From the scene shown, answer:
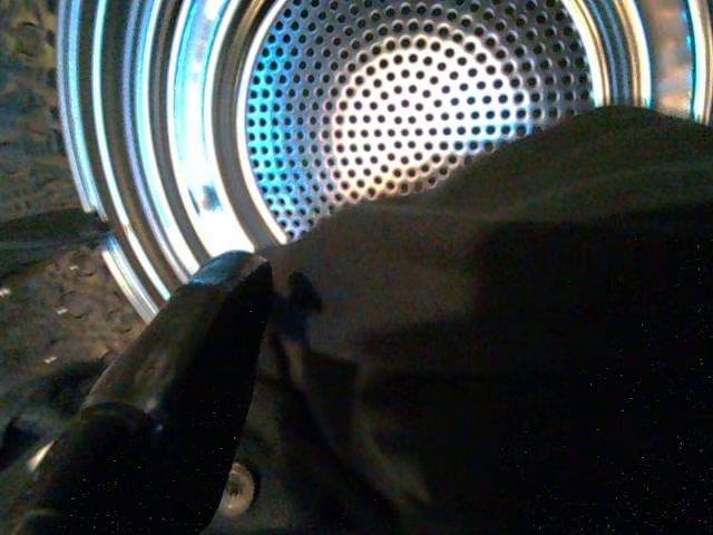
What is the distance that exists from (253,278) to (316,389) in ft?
0.094

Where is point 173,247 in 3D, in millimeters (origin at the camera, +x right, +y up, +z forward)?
(-178, 14, 438)

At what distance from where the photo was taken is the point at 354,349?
9.4 cm

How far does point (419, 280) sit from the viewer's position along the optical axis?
0.294ft

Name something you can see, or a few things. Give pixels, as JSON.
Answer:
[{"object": "dark garment", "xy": [500, 334]}]

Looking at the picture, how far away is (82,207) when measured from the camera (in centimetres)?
39.7

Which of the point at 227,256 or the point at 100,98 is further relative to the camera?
the point at 100,98

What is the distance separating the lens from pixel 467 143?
0.409m

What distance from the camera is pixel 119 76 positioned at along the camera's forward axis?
0.390m

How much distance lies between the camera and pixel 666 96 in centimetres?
33.8

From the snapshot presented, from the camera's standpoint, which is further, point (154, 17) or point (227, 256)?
point (154, 17)

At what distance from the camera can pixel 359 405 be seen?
0.298 ft

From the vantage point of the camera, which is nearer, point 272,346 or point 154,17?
point 272,346

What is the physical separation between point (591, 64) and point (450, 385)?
376 mm

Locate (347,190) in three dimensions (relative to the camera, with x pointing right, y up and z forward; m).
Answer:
(-0.009, 0.072, 0.449)

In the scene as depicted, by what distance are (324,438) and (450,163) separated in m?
0.363

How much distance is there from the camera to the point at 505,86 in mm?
386

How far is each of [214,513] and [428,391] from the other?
42 mm
